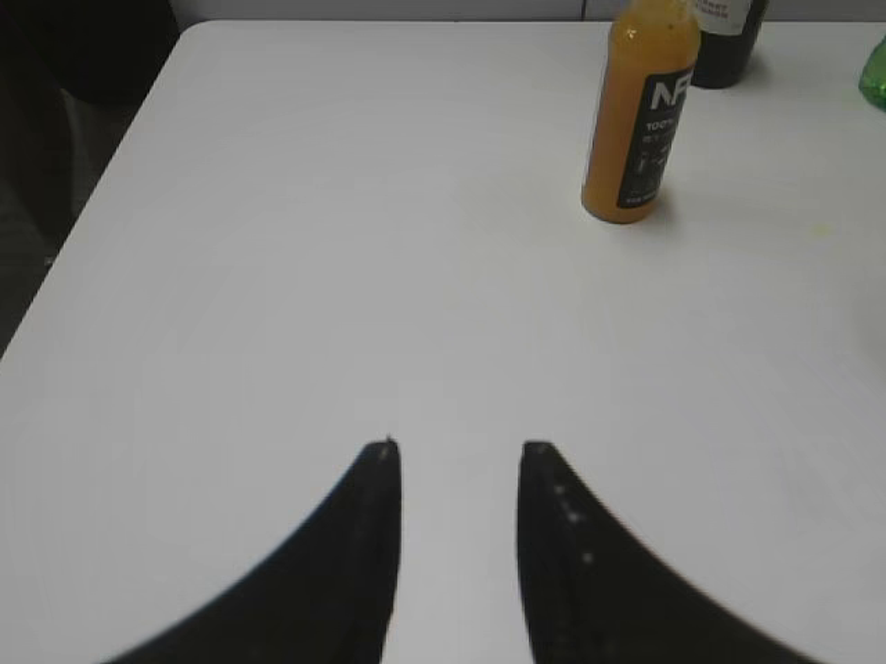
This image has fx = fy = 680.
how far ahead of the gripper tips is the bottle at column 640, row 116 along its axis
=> 0.278 m
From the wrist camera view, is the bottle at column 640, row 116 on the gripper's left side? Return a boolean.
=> False
